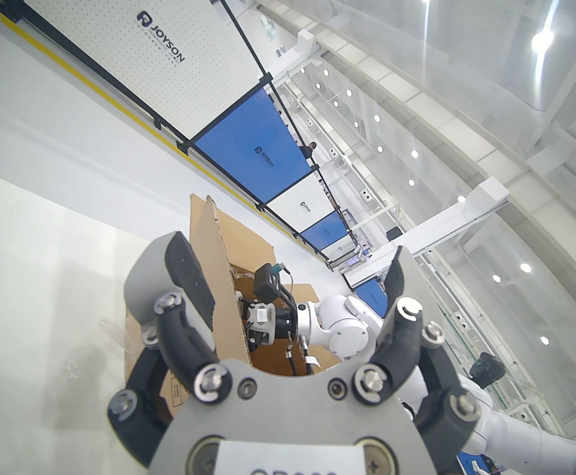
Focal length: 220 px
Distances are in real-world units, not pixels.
Quick check: how far is the spot at (189,11) from the spot at (307,205)? No need to be exact. Tell me briefly. About 10 ft.
What's the difference between how far the spot at (429,257) is and how far the spot at (307,205) is from the camera? No need to be exact. Tell me briefly. Roughly 15 ft farther from the camera.
Estimate the distance from the camera to the spot at (189,11). No need to be exact. Tell me briefly. Approximately 5 ft.
From the spot at (458,304), how far is the spot at (232,157)? No need to be exact. Tell me briefly. Around 32 ft, point to point.
If I'm looking through this camera, how far away is the spot at (232,157)? No need to be exact. Tell me briefly. 9 ft from the camera.
What's the depth to the spot at (377,46)? No need to be exact. Tell me briefly. Approximately 26 ft.
